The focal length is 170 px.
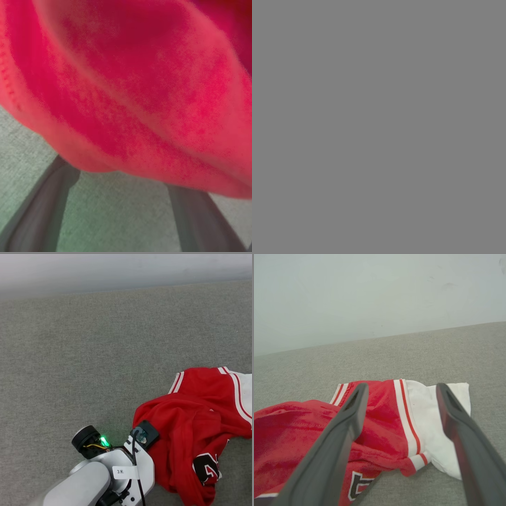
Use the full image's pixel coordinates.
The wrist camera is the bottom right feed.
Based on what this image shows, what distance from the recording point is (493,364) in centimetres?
26.9

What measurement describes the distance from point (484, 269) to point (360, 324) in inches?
16.54

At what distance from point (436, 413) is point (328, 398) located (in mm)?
175

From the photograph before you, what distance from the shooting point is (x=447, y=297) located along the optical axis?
51.1cm

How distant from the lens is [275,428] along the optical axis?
0.521 feet

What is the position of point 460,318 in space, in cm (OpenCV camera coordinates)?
(27.0, -20.8, 54.5)

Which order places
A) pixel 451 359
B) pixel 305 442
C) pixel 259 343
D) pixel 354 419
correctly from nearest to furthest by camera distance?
pixel 354 419
pixel 305 442
pixel 451 359
pixel 259 343

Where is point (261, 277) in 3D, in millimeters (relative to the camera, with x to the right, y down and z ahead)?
(-363, -313, 544)

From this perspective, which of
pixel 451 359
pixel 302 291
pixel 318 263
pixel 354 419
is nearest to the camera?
pixel 354 419

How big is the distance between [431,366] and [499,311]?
423 millimetres

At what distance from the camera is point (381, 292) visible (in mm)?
529

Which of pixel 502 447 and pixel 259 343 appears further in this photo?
pixel 259 343

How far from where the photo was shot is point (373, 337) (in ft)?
2.056

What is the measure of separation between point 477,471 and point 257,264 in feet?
2.345

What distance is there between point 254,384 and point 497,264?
0.691 m

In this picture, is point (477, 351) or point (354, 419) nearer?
point (354, 419)

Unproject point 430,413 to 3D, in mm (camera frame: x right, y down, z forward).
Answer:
(62, 41, 205)

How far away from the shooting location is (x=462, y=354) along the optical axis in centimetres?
30.7

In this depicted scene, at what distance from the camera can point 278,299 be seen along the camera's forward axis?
58.2 cm

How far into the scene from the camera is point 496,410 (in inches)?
8.13

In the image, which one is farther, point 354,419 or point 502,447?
point 502,447

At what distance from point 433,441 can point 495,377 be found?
0.156m

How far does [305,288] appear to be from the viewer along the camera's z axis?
55.0cm
